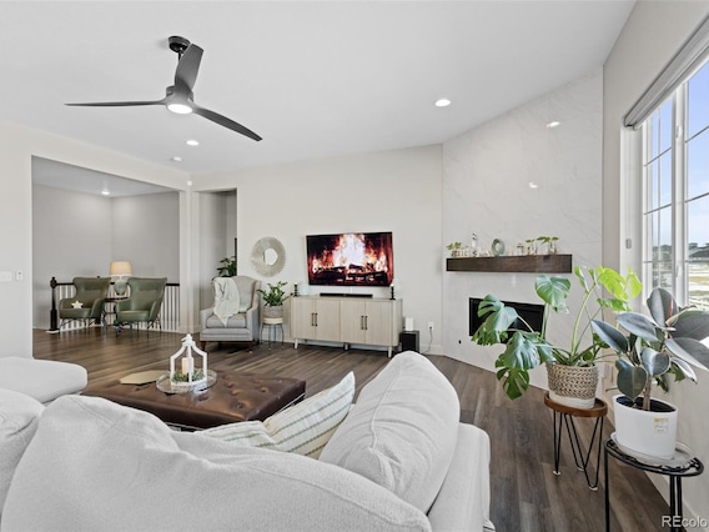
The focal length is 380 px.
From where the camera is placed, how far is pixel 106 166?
5.00 metres

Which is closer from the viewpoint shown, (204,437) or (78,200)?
(204,437)

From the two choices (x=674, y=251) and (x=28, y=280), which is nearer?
(x=674, y=251)

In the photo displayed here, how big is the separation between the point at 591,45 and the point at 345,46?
180 centimetres

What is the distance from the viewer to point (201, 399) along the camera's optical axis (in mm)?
2235

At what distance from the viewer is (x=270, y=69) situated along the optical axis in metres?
3.02

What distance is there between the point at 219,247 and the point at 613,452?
661 cm

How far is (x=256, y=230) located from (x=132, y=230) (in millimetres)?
3484

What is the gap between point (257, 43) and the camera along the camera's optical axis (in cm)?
266

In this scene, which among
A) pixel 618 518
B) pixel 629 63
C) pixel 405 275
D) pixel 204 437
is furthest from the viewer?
pixel 405 275

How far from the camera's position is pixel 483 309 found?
2.23 metres

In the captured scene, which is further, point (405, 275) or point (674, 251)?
point (405, 275)

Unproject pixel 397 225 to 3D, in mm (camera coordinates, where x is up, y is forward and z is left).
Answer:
(558, 5212, -585)

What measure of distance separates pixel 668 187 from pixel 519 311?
193cm

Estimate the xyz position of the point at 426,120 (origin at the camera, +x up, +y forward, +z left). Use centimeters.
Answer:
(160, 418, -78)

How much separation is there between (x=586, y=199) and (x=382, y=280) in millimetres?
2636

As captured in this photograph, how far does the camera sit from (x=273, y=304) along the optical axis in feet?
18.3

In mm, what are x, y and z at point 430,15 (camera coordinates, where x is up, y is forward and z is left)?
(1592, 2420, -477)

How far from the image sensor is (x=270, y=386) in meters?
2.47

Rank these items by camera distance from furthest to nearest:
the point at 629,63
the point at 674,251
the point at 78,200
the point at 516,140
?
the point at 78,200 → the point at 516,140 → the point at 629,63 → the point at 674,251

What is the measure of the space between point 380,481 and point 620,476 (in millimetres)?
2203

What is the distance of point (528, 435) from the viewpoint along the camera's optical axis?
2604mm

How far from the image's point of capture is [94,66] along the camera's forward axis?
288cm
